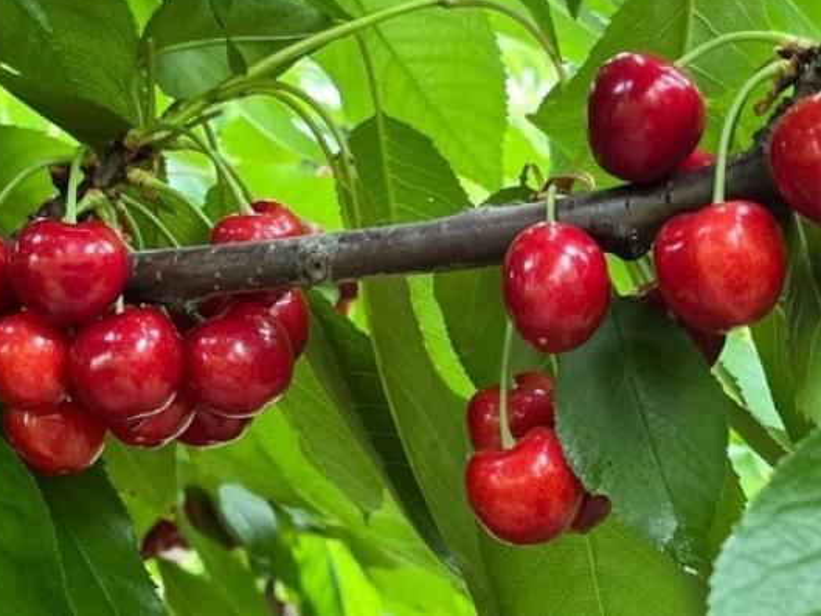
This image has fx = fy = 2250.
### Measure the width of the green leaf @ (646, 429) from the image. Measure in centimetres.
Approximately 2.7cm

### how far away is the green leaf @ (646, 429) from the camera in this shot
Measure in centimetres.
Approximately 38.1cm

